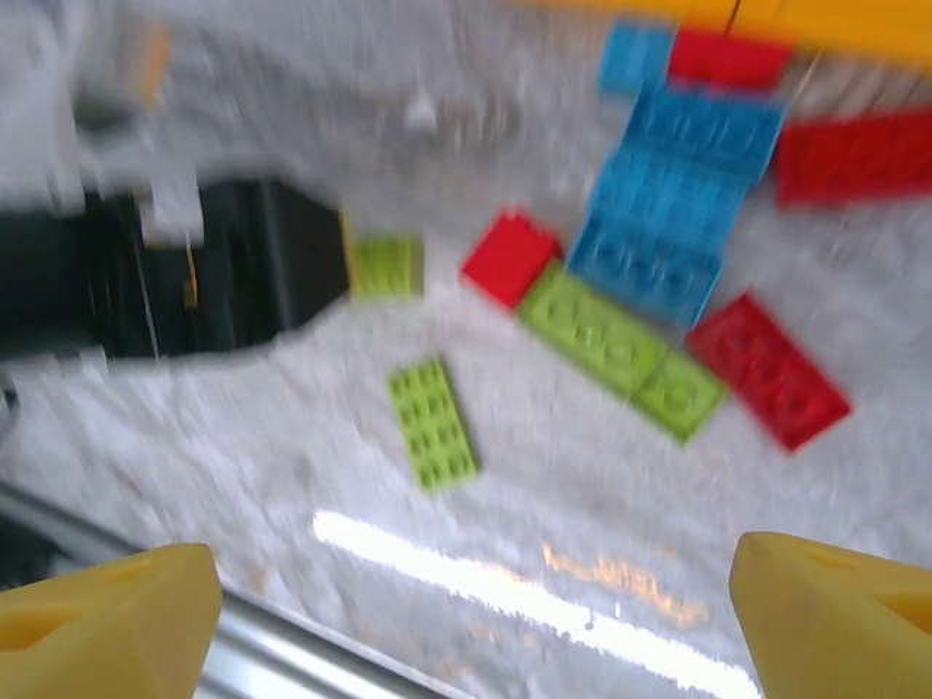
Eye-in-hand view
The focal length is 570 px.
Input: If you pull the blue brick at column 725, row 131 toward the centre of the photo, on which side of it are you, left or right?
Output: left
Input: Looking through the camera, which side of the lime brick at column 423, row 393 does the blue brick at column 725, row 131 sit on, left or right?
Output: right
